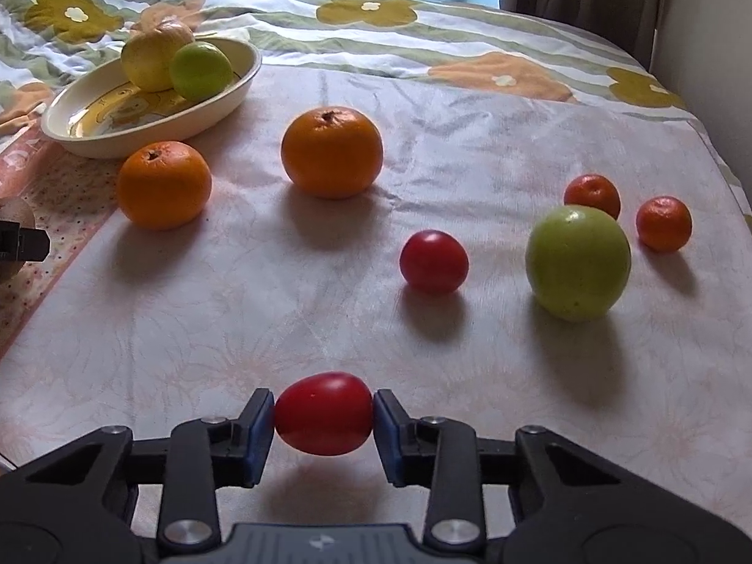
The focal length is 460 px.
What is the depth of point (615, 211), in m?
0.22
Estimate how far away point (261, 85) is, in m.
0.38
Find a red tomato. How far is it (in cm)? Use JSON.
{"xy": [325, 415], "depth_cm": 12.8}
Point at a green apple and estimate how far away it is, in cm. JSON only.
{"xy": [578, 263], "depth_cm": 17.7}
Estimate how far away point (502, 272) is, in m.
0.23
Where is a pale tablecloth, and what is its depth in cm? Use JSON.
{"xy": [253, 296], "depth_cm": 22.6}
